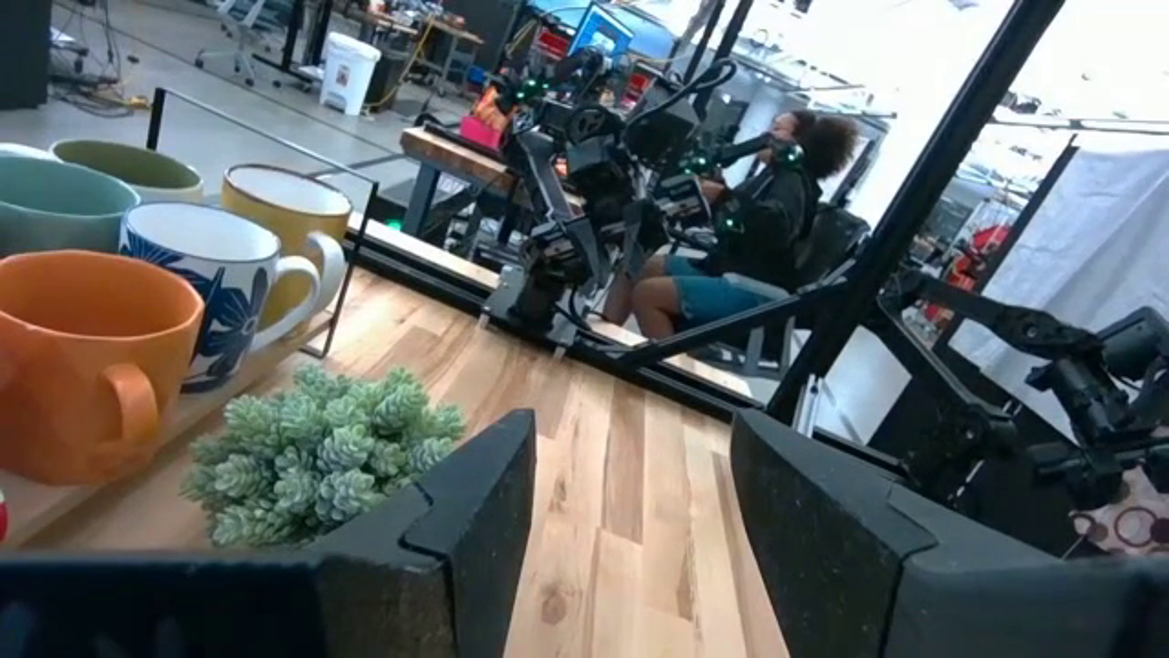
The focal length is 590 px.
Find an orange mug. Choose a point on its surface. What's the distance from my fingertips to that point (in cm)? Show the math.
Where the fingertips would meet: at (643, 437), depth ≈ 11.0 cm
Orange mug: at (83, 357), depth ≈ 26.5 cm
Ahead = object depth - fingertip depth = 26.5 - 11.0 = 15.5 cm
Right of the fingertips ≈ -23.9 cm
Down from the fingertips ≈ -0.8 cm
Total distance = √(ahead² + right² + down²) = √(15.5² + (-23.9)² + (-0.8)²) = 28.5 cm
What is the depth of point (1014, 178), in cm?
322.3
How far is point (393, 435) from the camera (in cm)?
32.2
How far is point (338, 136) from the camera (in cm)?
448.7
